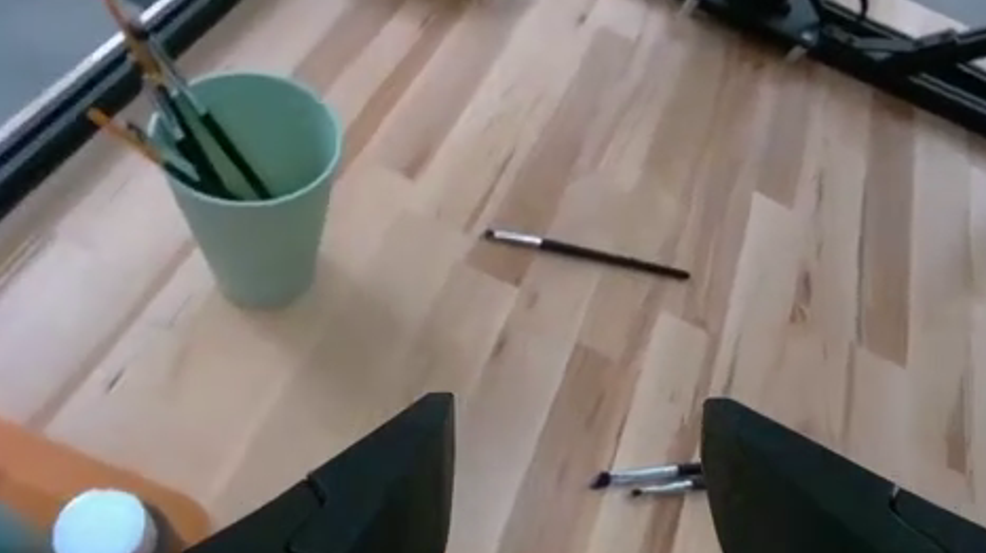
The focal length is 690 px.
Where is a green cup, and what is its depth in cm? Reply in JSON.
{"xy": [258, 233], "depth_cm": 31.4}
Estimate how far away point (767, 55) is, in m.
0.622
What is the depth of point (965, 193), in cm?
58.5
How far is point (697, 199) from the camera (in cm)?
50.6
